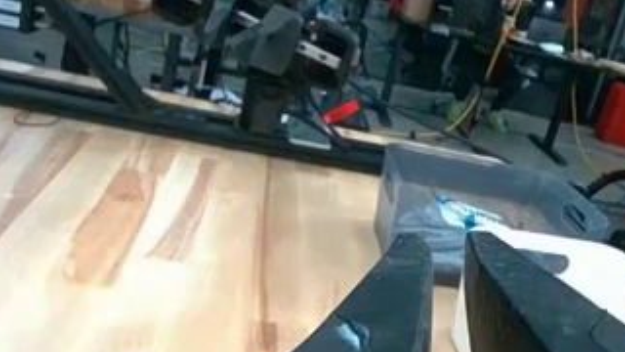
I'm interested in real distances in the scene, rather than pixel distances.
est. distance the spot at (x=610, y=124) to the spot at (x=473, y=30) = 156 cm
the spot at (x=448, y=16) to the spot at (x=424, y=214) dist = 348 cm
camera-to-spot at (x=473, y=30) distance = 383 cm
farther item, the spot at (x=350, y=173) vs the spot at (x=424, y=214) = The spot at (x=350, y=173)
